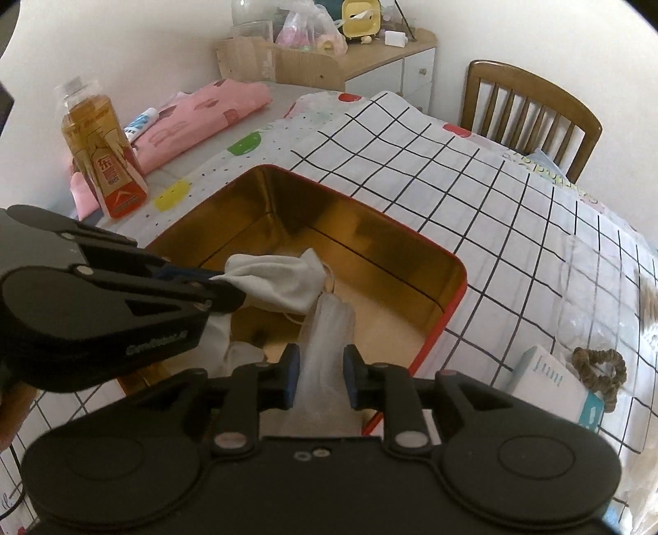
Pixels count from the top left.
> Estimate how far from the lens the white-and-teal box seen at (551, 389) is. Answer in metres.
0.152
> Work out how far the tea bottle seen at (100, 156) is from the camera's viewpoint. Answer in metres.
0.239
> How much distance lies between the white-and-teal box seen at (551, 389) and the tea bottle seen at (100, 156), point to point (metres)?
0.444
> If I'm looking through this camera, how far away is the spot at (354, 48) (metres)?
0.593
> The spot at (165, 311) is how far from the spot at (425, 322) (metres)?
0.169
> Check whether the distance from the camera to the spot at (425, 322) exceeds 0.3 m.
nope
> How far is the spot at (165, 311) from where the picture was taken (metres)?
0.103
